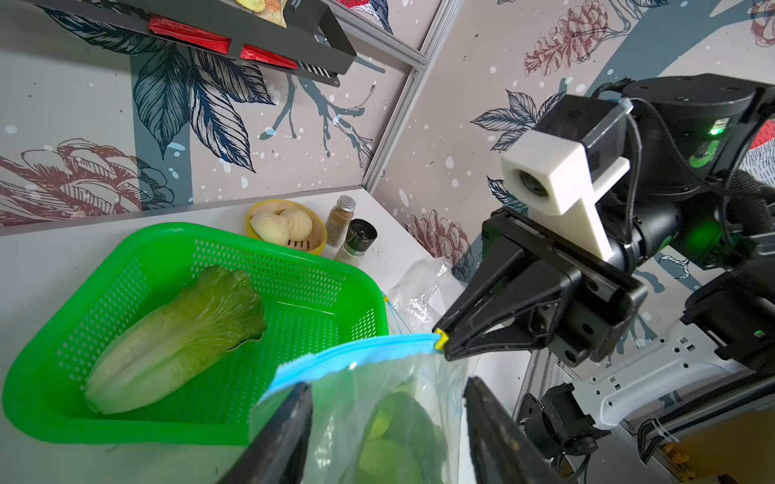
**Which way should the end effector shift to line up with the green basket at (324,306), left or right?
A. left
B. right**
A.

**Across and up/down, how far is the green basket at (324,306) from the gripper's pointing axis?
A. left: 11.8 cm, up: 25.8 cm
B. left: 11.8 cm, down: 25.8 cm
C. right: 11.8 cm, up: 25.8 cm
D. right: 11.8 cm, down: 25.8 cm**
B.

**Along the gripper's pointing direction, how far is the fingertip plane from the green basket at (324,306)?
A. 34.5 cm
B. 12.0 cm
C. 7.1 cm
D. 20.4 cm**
A.

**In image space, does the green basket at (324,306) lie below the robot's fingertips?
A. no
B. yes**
A.

